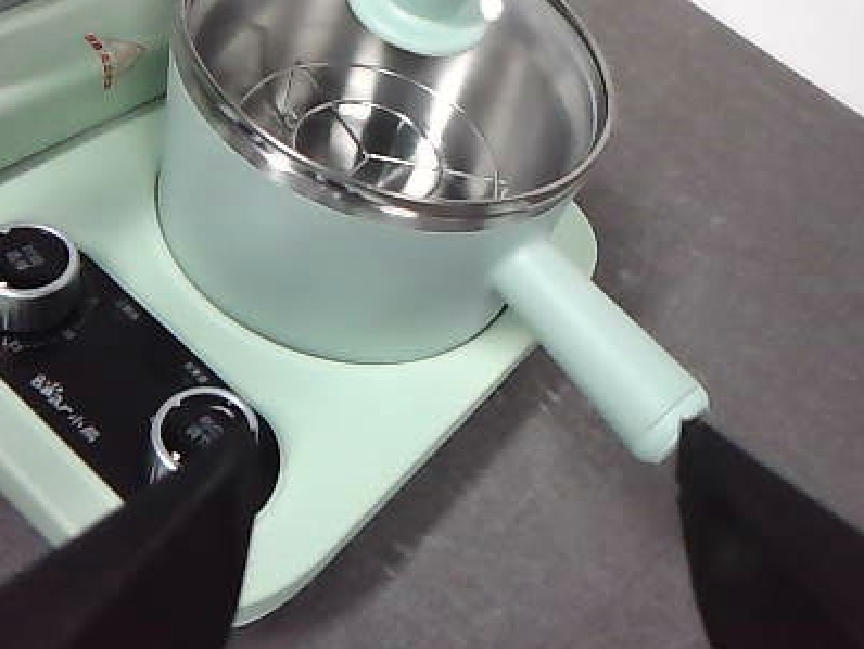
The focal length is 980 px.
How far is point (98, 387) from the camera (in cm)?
32.1
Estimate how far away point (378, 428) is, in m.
0.347
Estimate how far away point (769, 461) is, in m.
0.466
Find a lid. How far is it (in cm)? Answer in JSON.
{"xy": [370, 109], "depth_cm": 40.3}
